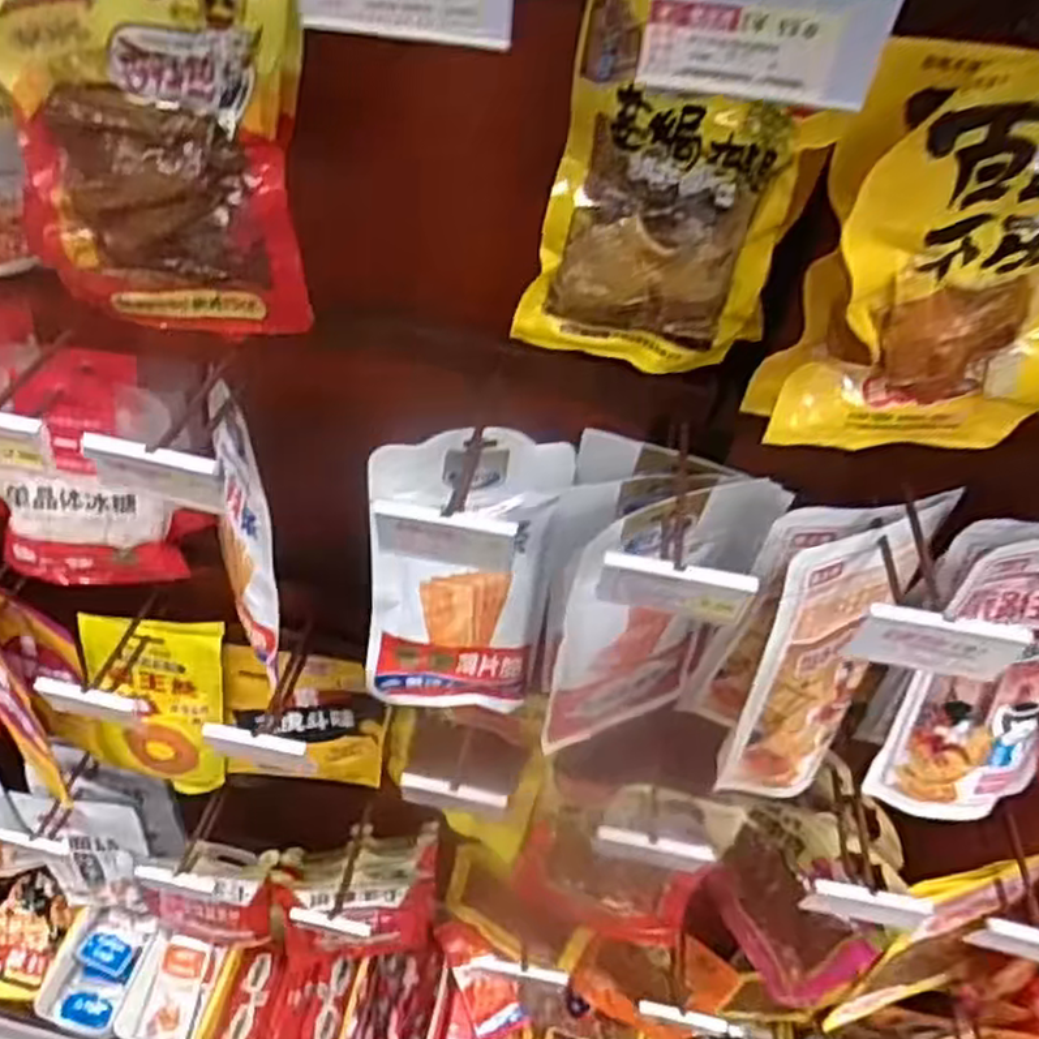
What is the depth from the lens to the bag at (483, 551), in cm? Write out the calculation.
Edge pixels: (470, 429), (470, 706)
Real size across the view ≈ 21.2 cm
Apparent size = 706 − 429 = 277 px
Focal length ≈ 950 px
Distance from the camera = focal length × real size / apparent size = 950 × 21.2 / 277 = 72.7 cm
